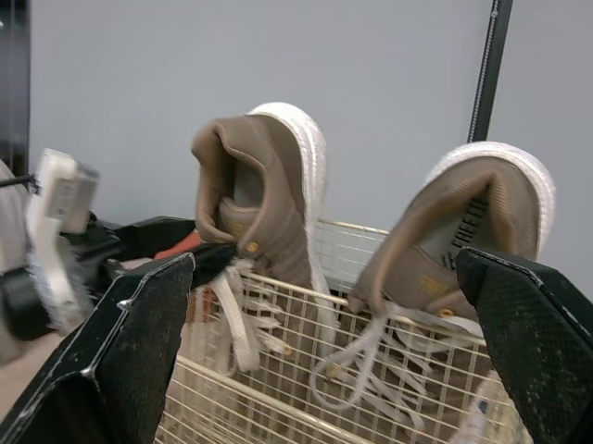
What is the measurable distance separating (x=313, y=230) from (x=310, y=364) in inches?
4.06

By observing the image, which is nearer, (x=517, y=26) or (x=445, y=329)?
(x=445, y=329)

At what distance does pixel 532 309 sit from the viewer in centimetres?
7.1

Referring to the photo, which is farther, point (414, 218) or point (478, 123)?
point (478, 123)

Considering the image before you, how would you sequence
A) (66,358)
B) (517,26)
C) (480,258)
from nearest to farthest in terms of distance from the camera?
(66,358) < (480,258) < (517,26)

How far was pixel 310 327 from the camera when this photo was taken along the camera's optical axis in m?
0.274

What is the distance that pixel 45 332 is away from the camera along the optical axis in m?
0.215

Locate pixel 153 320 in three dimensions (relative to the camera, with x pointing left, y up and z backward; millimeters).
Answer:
(29, -20, -74)

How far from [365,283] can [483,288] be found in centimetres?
12.6

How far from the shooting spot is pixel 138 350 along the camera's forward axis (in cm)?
6.8

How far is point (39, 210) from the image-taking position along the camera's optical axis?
19.8cm

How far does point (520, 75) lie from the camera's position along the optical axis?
559 mm

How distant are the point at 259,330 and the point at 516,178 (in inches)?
7.67

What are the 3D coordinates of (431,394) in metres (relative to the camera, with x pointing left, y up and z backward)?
(-0.084, -0.105, -0.222)

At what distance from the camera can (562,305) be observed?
6.5 cm

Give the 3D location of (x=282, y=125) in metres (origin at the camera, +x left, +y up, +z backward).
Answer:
(0.010, 0.075, -0.273)

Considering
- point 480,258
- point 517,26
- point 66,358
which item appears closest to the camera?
point 66,358

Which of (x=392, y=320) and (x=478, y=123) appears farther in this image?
(x=478, y=123)

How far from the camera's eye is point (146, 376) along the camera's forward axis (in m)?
0.071

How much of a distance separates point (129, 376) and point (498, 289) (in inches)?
3.14

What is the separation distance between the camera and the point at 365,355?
0.221 metres

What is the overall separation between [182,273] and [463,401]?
201 millimetres

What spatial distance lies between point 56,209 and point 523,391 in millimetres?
228
